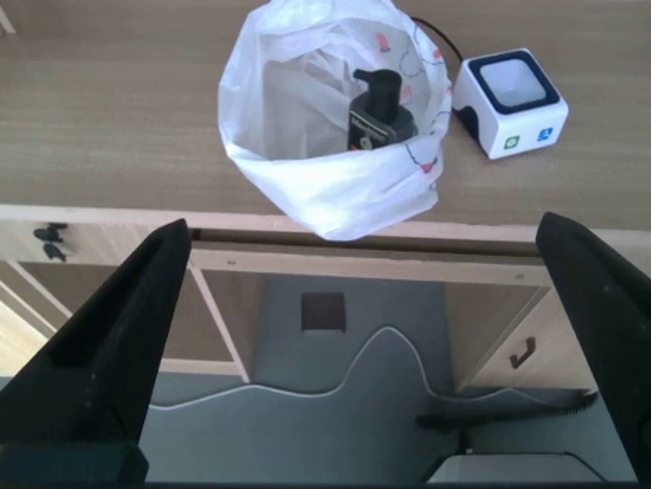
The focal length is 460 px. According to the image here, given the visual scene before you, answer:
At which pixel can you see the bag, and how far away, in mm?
[333, 118], 580 mm

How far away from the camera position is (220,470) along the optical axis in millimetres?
1010

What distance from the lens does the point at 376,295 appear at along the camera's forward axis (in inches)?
49.07

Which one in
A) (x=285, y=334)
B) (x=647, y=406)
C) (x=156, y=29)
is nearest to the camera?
(x=647, y=406)

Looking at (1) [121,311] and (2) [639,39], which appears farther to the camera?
(2) [639,39]

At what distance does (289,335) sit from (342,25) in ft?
2.558

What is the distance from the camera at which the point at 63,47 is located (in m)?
0.671

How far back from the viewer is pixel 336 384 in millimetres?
1114

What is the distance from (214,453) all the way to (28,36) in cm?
87.2

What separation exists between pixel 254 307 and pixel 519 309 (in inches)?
23.89

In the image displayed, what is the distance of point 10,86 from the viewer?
0.617 m

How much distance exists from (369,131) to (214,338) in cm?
72.7

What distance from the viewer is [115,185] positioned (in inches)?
20.46

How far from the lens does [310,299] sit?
1237mm

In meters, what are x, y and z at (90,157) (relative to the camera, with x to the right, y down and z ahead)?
(-0.278, -0.102, 0.544)

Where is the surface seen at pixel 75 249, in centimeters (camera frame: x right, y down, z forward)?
(-32.2, 0.7, 59.0)

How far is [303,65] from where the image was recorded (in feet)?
2.061

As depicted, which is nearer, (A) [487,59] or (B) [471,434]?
(A) [487,59]
